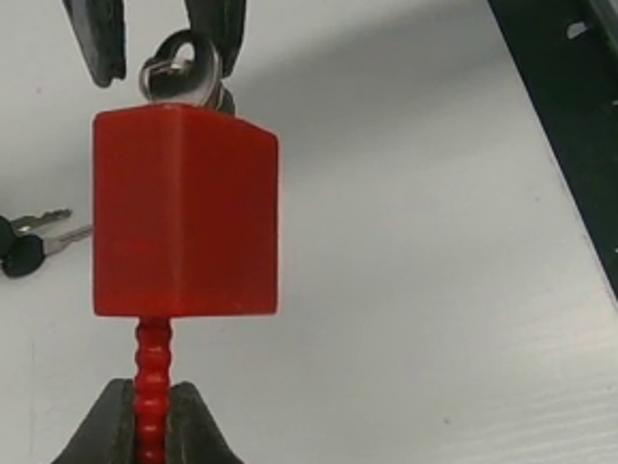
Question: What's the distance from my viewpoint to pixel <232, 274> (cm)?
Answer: About 12.5 cm.

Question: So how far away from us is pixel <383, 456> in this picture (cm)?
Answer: About 30.3 cm.

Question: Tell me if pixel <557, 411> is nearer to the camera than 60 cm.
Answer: Yes.

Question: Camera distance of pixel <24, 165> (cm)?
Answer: About 44.0 cm.

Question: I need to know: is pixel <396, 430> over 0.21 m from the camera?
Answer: Yes.

